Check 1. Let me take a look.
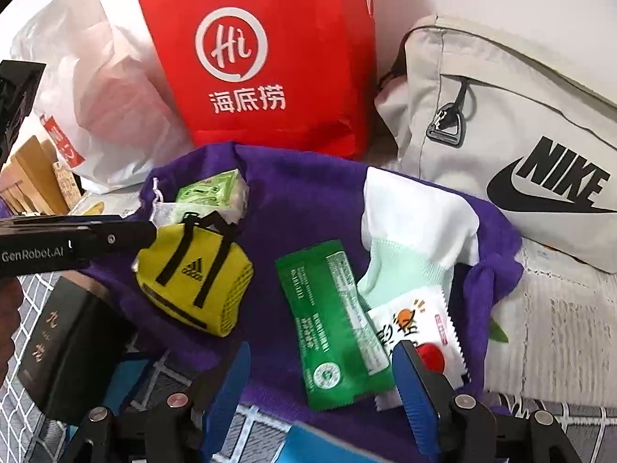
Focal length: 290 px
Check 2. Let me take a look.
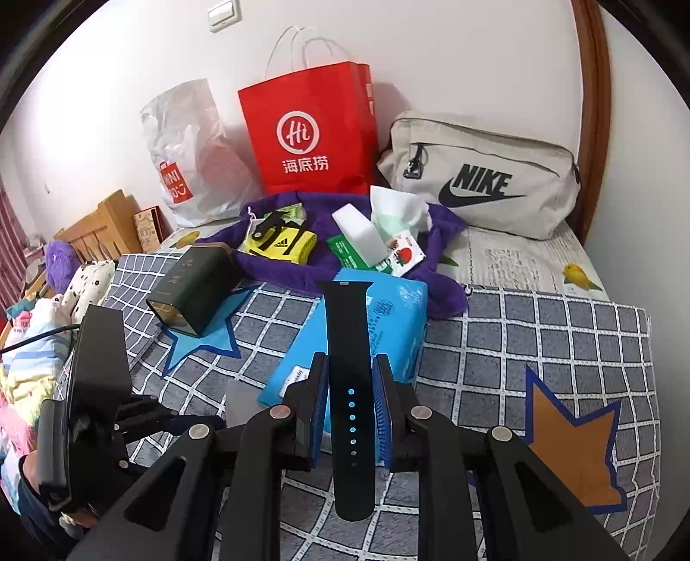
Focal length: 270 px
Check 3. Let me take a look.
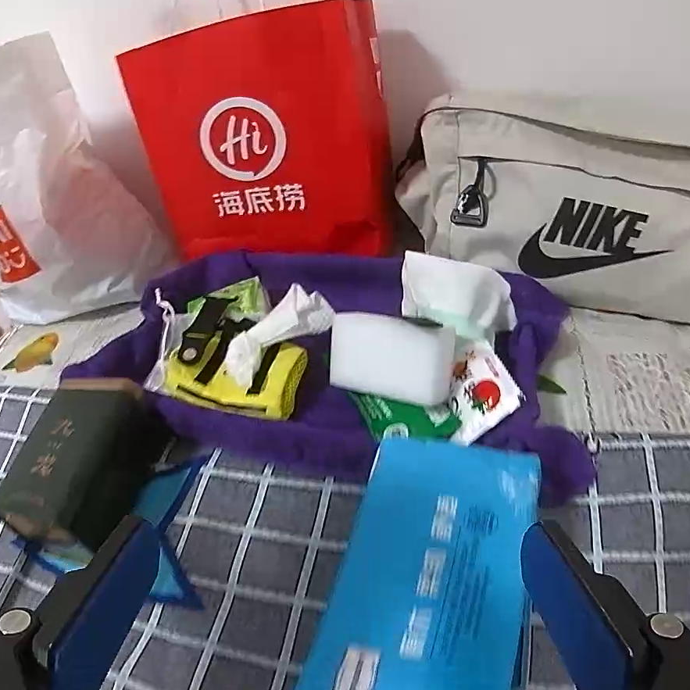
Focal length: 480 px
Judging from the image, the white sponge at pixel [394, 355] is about 8.6 cm long.
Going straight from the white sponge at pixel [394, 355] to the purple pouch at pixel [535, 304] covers 14.3 cm.
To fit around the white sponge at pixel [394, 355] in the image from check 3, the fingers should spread 5.4 cm.
